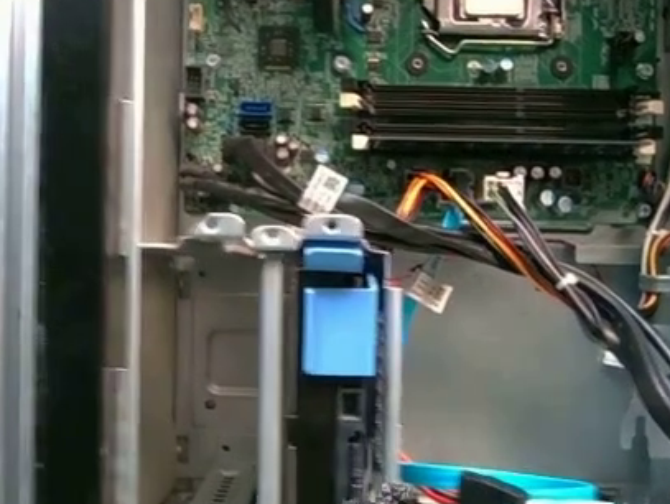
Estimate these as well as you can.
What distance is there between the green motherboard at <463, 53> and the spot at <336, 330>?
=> 20 cm
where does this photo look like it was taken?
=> it's inside an open metal computer case.
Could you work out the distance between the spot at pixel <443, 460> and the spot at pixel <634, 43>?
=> 24 cm
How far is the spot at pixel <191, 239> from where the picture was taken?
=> 19 cm
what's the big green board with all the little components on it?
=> a motherboard
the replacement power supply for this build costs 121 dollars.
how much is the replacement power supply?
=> 121 dollars
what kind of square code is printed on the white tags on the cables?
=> qr
